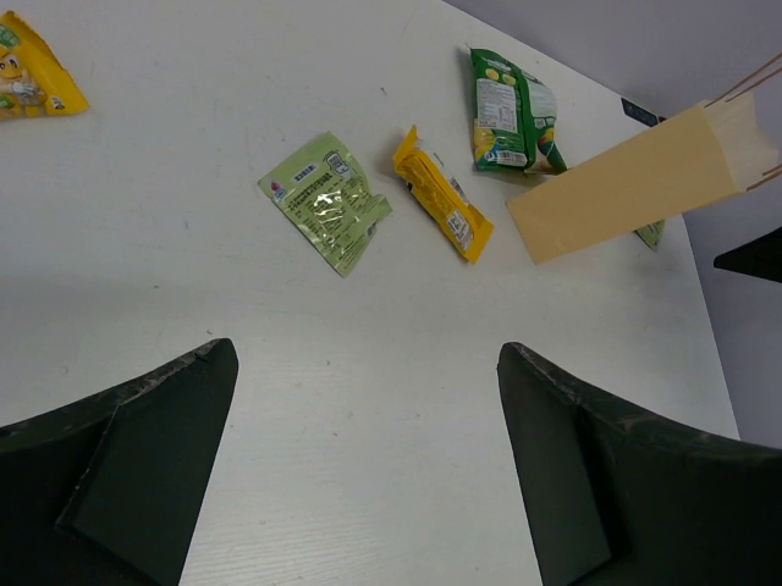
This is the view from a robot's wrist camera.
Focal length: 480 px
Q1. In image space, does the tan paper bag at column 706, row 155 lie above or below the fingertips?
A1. The tan paper bag at column 706, row 155 appears above the fingertips in the picture.

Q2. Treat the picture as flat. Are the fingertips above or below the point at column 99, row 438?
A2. The fingertips appear above the point at column 99, row 438 in the picture.

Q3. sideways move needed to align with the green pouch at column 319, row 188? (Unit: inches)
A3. Approximately 2.0 in left.

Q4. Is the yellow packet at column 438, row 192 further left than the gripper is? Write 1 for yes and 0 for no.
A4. 0

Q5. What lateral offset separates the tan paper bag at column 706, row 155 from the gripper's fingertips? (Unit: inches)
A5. Estimate: 10.7 in right.

